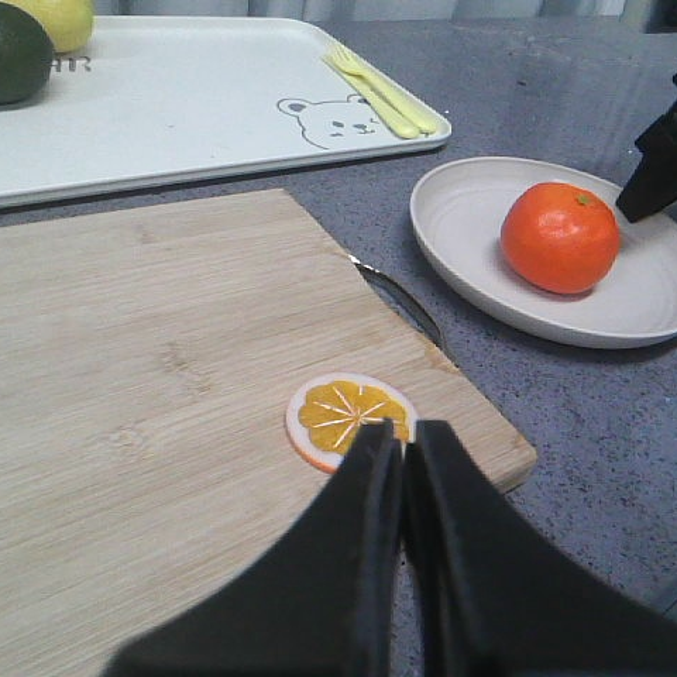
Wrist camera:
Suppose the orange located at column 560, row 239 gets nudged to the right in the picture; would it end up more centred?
no
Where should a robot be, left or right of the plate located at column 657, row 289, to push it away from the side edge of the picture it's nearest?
right
